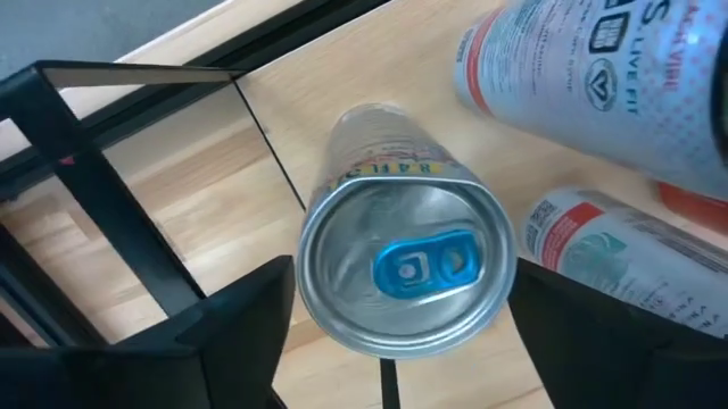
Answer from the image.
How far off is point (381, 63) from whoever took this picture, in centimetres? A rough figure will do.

The camera is 19 centimetres from point (381, 63).

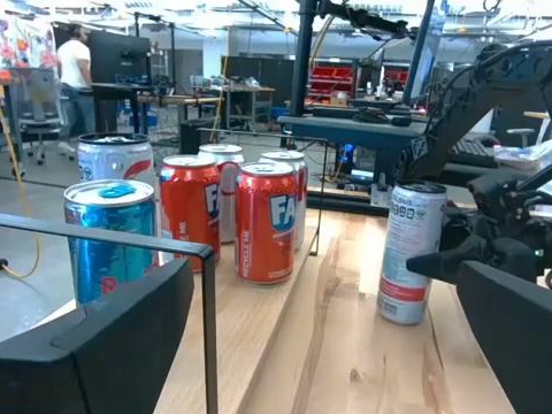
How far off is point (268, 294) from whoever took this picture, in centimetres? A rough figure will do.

The camera is 38 centimetres from point (268, 294).

